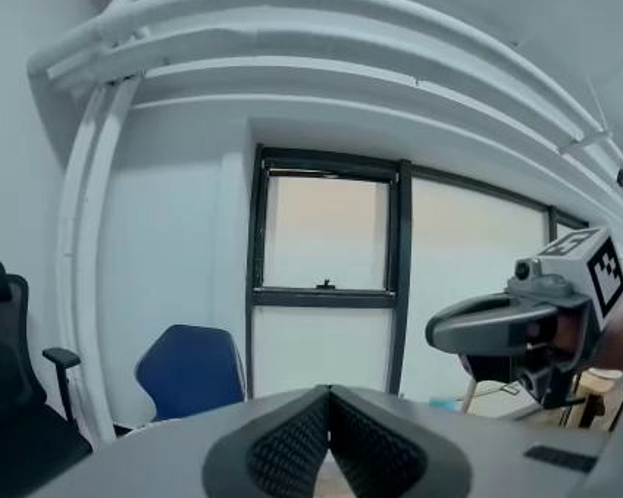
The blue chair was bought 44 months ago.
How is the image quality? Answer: Slightly soft, with wide-angle distortion
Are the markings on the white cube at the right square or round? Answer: Square
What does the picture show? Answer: A wide-angle view of a white room with a dark-framed window, white pipes, a blue chair and a black chair, with dark gripper fingers at the bottom and another gripper-like device at the right.
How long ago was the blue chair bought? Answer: The blue chair was bought 44 months ago.
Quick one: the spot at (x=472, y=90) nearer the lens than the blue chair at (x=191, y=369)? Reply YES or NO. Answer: NO.
